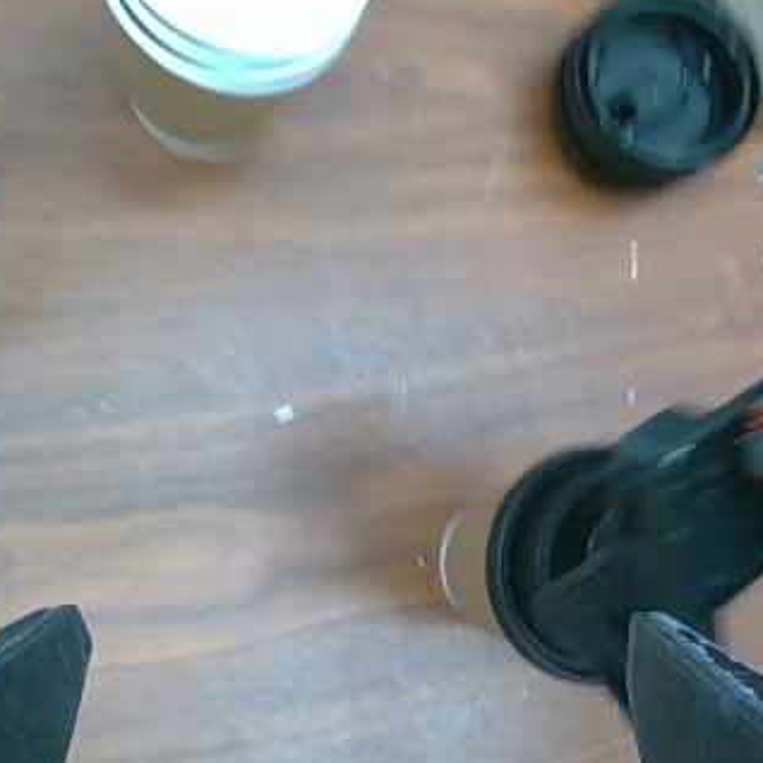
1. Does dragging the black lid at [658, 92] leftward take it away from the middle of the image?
no
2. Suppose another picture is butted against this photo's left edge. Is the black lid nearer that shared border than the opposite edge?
no
